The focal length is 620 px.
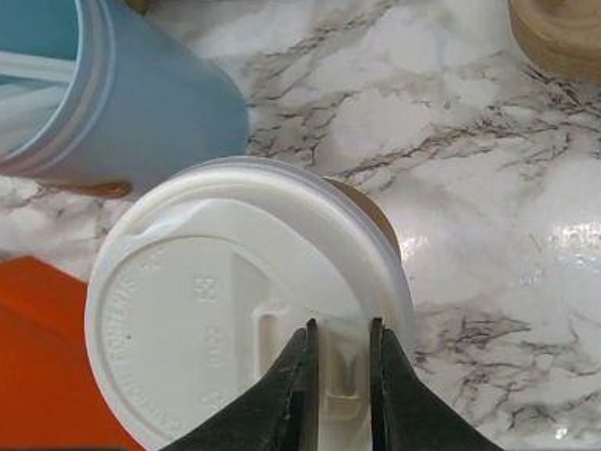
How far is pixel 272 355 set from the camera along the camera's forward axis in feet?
0.499

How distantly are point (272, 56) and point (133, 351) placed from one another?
0.295 meters

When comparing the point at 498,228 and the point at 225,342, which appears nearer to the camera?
the point at 225,342

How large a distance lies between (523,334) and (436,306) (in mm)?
54

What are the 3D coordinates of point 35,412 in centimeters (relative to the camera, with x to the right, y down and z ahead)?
(-11.4, 8.1, 27.4)

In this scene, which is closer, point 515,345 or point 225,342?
point 225,342

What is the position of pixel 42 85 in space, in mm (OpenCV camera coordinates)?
(-138, -75, 353)

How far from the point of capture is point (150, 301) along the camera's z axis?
0.524 feet

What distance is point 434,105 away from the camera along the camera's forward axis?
0.375 metres

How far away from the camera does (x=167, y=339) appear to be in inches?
6.34

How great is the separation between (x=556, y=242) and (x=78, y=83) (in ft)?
0.849

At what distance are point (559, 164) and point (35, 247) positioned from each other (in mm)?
372

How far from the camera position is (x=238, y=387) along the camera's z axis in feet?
0.518

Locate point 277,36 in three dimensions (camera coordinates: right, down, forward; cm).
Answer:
(-1.4, -12.5, 42.0)

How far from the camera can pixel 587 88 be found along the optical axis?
0.342 metres

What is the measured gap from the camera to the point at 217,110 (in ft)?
1.268

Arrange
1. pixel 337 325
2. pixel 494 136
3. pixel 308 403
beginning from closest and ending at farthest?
1. pixel 308 403
2. pixel 337 325
3. pixel 494 136

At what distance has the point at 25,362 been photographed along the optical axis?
305 mm

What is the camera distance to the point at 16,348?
0.314 m

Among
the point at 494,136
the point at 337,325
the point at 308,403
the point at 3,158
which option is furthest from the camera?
the point at 494,136

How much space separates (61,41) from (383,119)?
189 millimetres

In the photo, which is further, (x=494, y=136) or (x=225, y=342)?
(x=494, y=136)

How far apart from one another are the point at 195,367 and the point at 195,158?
0.230 metres
